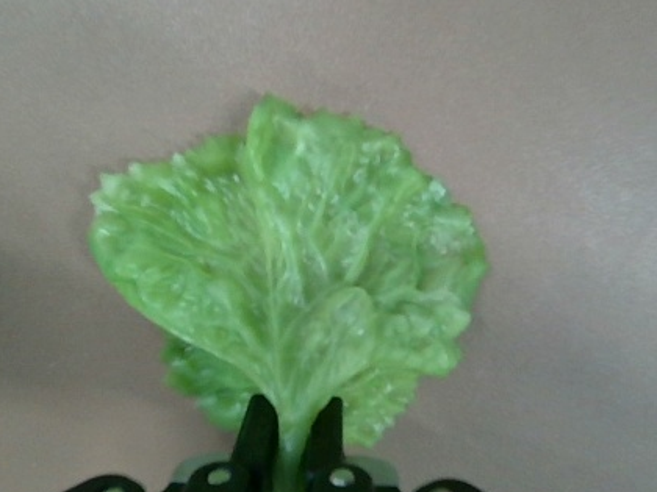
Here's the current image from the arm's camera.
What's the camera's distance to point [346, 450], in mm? I'd say 182mm.
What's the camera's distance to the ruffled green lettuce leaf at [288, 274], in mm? I'd say 156mm.
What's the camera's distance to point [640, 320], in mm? I'd say 181mm.
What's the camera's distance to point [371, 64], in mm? I'd say 163mm.
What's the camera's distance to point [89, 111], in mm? I'd say 163mm.
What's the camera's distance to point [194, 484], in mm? I'd say 121mm.
